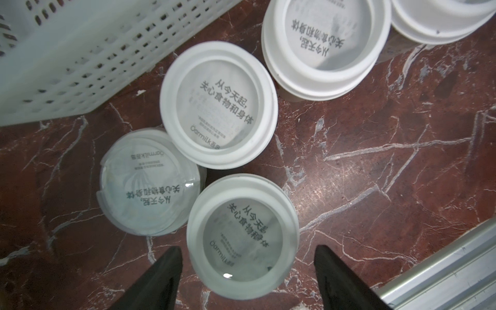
the yogurt cup at pixel (217, 92) z distance from camera	4 inches
camera depth of the pale perforated plastic basket at pixel (76, 47)	3 inches
